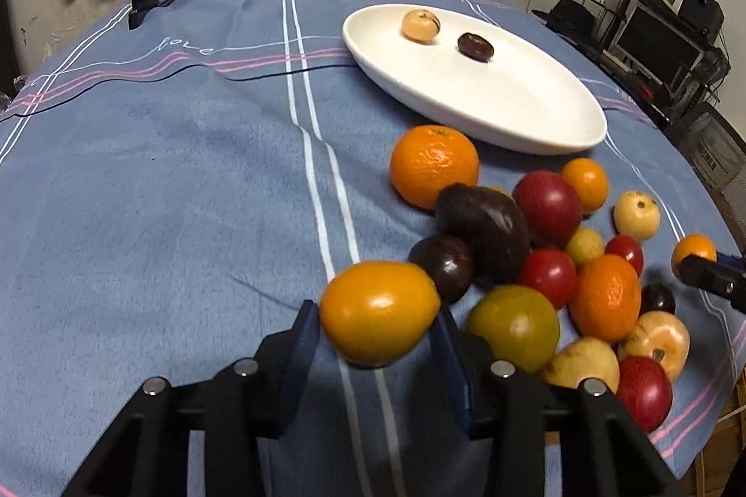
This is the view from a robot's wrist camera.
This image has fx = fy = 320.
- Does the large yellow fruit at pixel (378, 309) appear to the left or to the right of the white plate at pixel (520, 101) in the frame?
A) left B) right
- A
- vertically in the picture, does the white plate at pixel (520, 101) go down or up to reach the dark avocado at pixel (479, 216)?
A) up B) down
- B
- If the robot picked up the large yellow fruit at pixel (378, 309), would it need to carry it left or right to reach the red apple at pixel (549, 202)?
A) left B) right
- B
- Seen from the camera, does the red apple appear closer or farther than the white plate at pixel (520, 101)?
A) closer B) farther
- A
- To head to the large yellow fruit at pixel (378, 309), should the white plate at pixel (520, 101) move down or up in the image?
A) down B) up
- A
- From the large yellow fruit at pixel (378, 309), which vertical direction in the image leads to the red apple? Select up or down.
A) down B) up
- B
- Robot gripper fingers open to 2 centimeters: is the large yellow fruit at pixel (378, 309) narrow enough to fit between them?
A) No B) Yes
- A
